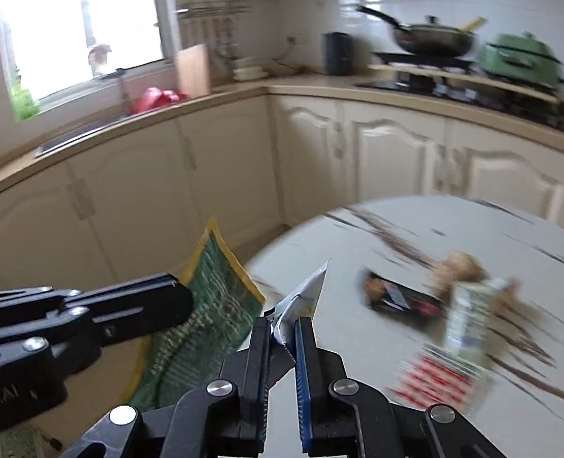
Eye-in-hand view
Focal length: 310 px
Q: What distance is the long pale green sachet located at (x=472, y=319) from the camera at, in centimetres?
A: 22.2
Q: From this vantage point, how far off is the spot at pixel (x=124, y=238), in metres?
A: 1.073
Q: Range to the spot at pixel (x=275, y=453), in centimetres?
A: 17.0
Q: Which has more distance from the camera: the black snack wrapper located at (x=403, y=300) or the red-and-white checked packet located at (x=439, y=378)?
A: black snack wrapper
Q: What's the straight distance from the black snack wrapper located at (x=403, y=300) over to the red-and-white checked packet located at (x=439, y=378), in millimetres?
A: 79
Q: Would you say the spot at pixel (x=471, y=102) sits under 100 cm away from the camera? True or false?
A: true
